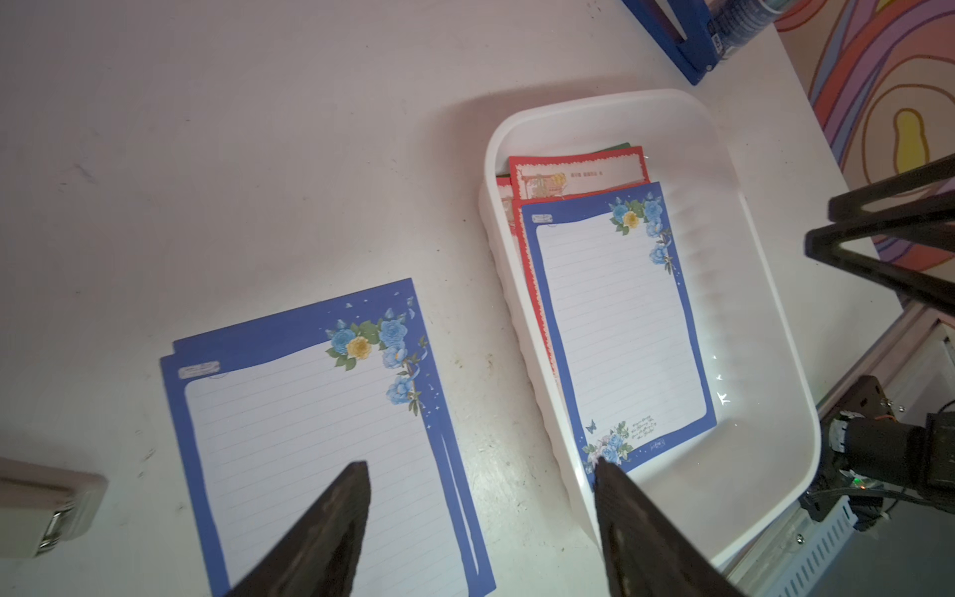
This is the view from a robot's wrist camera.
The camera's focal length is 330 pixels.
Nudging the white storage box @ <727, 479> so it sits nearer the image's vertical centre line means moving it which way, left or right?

left

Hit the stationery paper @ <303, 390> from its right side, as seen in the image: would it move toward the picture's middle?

no

